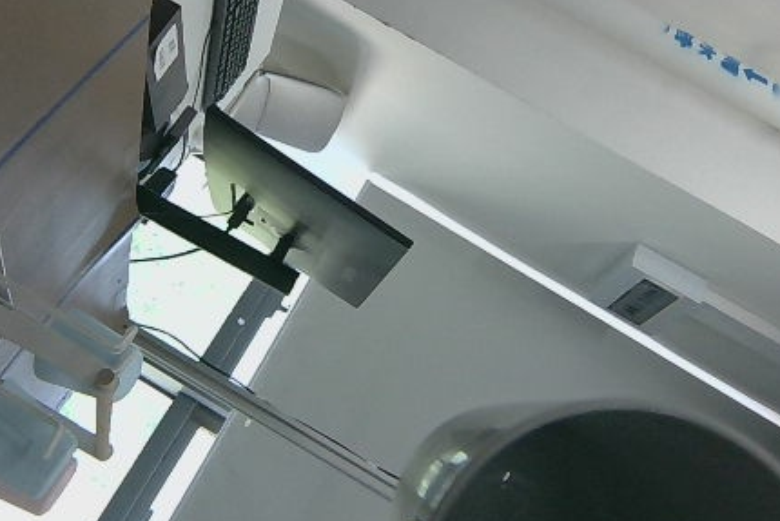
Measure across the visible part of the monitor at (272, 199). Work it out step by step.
Real size ≈ 31.2 cm
Edge pixels: (203, 152), (383, 275)
Apparent size = √((383 - 203)² + (275 - 152)²) = 218 px
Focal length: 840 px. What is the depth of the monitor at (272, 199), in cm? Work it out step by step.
Distance = focal length · real size / apparent size = 840 · 31.2 / 218 = 120.2 cm
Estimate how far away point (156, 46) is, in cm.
99.9
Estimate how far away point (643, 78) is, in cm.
251.4
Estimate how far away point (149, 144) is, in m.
1.258
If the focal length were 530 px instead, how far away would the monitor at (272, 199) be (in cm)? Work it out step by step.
Distance = focal length · real size / apparent size = 530 · 31.2 / 218 = 75.9 cm
